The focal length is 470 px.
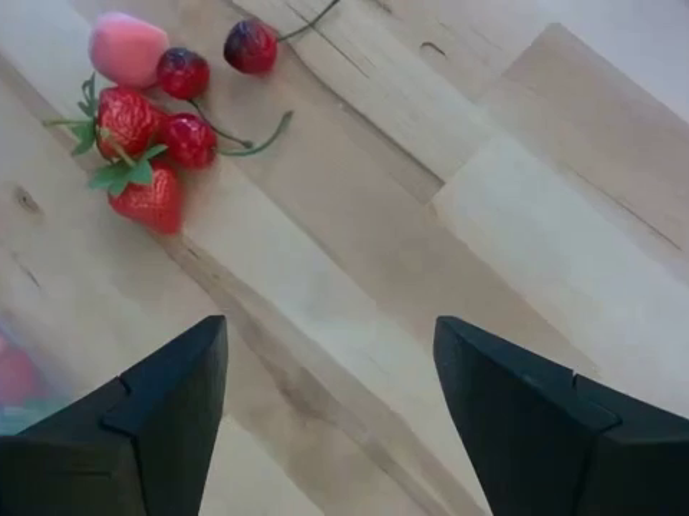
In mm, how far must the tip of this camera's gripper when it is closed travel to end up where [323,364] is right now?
106

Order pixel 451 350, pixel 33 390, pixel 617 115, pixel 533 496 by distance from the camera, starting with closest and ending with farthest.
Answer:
pixel 533 496
pixel 451 350
pixel 617 115
pixel 33 390

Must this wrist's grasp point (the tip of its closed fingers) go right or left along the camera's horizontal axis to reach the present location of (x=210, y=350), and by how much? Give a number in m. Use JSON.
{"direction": "left", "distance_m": 0.024}

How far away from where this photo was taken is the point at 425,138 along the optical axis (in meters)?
0.200

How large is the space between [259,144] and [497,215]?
0.108 metres

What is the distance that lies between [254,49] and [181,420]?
165 mm

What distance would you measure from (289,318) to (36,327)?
5.49 inches

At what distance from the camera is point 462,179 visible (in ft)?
0.651

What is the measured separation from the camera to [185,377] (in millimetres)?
71

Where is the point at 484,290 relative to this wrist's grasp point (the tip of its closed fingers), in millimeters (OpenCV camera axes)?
(57, -5, 89)

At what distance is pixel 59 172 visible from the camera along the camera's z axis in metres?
0.226

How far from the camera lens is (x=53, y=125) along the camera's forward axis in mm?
226

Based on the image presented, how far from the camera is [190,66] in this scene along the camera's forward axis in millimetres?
196

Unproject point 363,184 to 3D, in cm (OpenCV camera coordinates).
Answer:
(0.8, -3.2, 20.4)

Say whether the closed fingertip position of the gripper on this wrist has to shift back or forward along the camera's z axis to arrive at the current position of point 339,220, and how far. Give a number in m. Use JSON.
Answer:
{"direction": "forward", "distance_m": 0.097}

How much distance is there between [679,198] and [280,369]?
0.174 metres

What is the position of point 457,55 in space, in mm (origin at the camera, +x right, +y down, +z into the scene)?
(46, -84, 196)

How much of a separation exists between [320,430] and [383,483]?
3.6cm

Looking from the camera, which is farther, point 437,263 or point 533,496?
point 437,263

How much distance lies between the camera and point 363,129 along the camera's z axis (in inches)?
8.00

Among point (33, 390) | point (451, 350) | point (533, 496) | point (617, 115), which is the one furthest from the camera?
point (33, 390)

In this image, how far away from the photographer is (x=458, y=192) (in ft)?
0.653

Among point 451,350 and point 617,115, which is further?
point 617,115

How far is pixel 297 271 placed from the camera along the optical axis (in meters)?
0.210

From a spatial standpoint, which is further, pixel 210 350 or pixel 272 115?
pixel 272 115

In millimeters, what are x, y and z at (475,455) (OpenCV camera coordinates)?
(26, 39, 95)

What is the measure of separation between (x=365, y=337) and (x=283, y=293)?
0.136 ft
